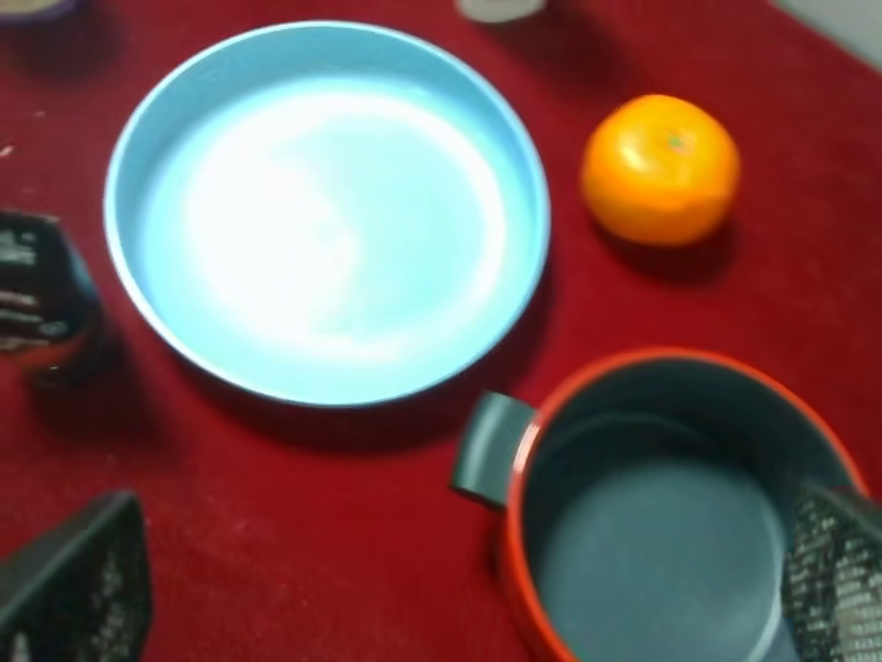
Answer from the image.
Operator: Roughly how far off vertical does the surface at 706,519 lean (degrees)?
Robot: 89°.
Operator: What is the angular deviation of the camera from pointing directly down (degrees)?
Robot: 23°.
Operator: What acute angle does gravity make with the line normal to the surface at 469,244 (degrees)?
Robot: 5°.
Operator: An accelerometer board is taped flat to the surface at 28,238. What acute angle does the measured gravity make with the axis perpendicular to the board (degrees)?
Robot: 72°.
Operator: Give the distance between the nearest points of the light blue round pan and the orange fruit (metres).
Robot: 0.023 meters.
